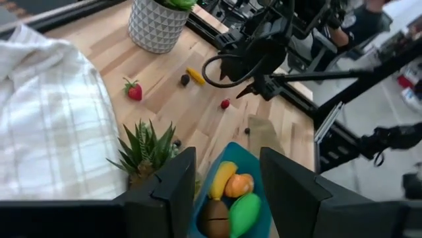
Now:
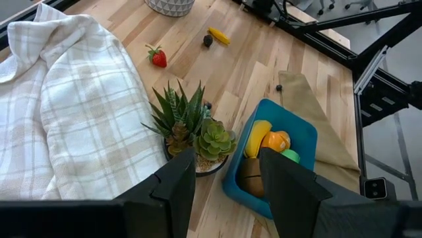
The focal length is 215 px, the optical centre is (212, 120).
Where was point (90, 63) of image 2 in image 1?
[62, 89]
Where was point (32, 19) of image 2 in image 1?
[7, 39]
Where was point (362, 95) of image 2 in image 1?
[321, 143]
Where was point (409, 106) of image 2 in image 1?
[360, 156]
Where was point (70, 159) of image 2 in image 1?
[20, 191]
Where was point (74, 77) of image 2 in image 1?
[42, 102]
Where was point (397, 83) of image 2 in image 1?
[350, 136]
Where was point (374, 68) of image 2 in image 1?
[332, 120]
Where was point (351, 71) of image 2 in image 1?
[313, 121]
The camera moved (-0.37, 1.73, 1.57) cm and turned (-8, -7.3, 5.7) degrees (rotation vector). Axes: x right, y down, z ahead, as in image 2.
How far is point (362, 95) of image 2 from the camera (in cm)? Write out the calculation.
Same point in image 1: (321, 143)
Lens distortion: small
Corrected for the turn = (321, 143) rotated by (8, 7.3, -5.7) degrees = (358, 100)
Disparity in y = 100 − 95 = 5 px, too small to triangulate
Estimated depth ≈ 76.6 cm
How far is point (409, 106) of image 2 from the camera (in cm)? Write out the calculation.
Same point in image 1: (360, 156)
Lens distortion: small
Corrected for the turn = (360, 156) rotated by (8, 7.3, -5.7) degrees = (404, 110)
Disparity in x = 404 − 409 = -5 px, too small to triangulate
Estimated depth ≈ 74.0 cm
